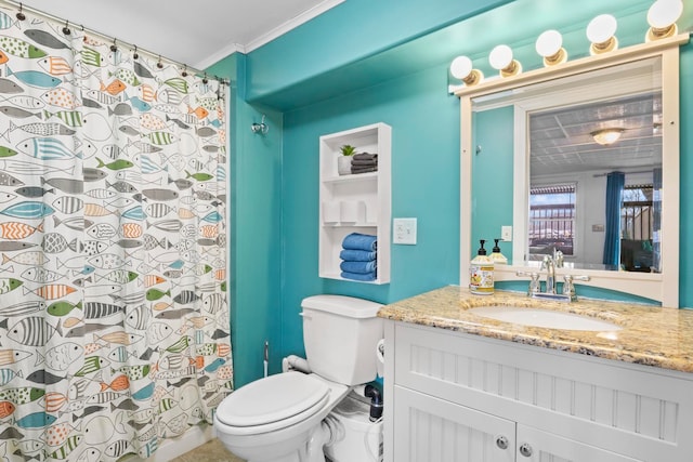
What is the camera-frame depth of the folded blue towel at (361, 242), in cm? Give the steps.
Edges: (342, 240), (377, 243)
True size parallel to the image plane ~ 18.1 cm
Size in pixels = sqrt((377 - 342)**2 + (243 - 240)**2) = 35 px
Focal length ~ 340 px
Distance from the camera = focal length * true size / size in pixels = 340 * 18.1 / 35 = 175.8 cm
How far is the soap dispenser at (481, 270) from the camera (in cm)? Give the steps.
Edges: (481, 239), (481, 294)
True size parallel to the image plane ~ 22.8 cm
Size in pixels = 294 - 239 = 55 px
Distance from the camera = focal length * true size / size in pixels = 340 * 22.8 / 55 = 140.9 cm
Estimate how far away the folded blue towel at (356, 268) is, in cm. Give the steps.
Edges: (340, 267), (376, 267)
True size parallel to the image plane ~ 18.9 cm
Size in pixels = 376 - 340 = 36 px
Distance from the camera = focal length * true size / size in pixels = 340 * 18.9 / 36 = 178.5 cm
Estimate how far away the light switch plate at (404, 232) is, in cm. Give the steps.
Edges: (404, 217), (404, 245)
True size parallel to the image plane ~ 14.1 cm
Size in pixels = 245 - 217 = 28 px
Distance from the camera = focal length * true size / size in pixels = 340 * 14.1 / 28 = 171.2 cm
